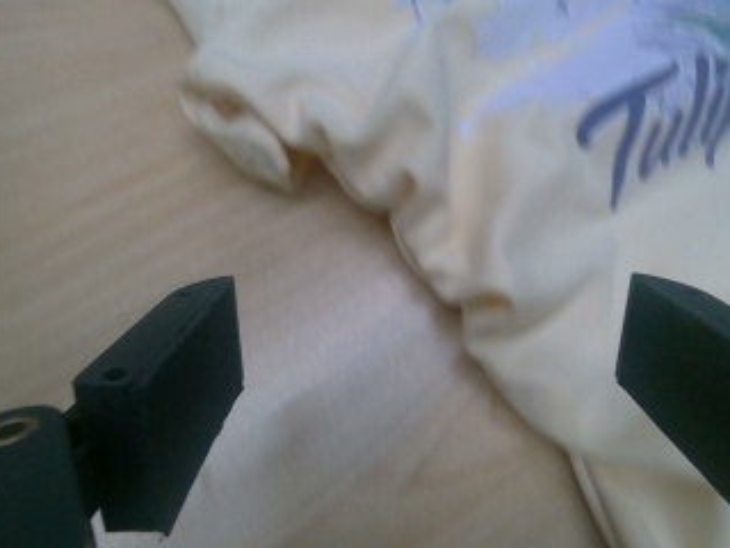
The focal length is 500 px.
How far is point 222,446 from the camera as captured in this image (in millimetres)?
138

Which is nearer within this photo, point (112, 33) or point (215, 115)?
point (215, 115)

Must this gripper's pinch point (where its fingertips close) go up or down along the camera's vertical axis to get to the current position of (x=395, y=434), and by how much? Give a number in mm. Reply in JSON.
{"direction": "down", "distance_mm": 38}

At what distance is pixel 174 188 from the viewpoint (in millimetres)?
175

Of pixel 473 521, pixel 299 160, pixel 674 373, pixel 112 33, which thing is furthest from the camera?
pixel 112 33

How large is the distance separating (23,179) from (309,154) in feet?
0.328

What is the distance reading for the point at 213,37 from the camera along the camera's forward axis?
197mm

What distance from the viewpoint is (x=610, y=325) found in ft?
0.512

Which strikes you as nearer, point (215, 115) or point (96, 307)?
point (96, 307)

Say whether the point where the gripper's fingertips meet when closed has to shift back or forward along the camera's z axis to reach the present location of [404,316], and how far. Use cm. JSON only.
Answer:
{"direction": "forward", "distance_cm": 4.4}

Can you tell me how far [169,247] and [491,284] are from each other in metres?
0.105

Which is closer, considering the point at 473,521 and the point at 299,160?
the point at 473,521

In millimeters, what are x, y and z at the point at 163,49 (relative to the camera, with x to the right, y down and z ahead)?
(-83, -92, 205)

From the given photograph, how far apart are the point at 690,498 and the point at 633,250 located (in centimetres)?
8.3

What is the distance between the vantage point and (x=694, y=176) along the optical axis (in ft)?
0.617

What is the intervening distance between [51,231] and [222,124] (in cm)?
6.7

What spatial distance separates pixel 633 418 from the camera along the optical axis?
137mm

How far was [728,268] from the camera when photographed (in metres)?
0.171

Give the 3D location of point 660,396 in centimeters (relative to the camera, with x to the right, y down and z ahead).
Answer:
(5.1, 2.1, 8.4)

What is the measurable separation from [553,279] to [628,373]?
2.71 inches

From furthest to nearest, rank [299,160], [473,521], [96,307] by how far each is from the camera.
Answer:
[299,160], [96,307], [473,521]

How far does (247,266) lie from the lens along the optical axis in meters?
0.163

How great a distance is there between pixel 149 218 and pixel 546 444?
0.478 feet

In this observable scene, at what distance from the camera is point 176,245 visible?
16.5cm

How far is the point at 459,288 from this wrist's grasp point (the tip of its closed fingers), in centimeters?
4.6

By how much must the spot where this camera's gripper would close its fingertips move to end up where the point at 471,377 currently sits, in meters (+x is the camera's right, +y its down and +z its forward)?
(0.020, 0.024, 0.037)

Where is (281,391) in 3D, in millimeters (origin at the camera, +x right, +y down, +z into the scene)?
(-24, 34, 145)
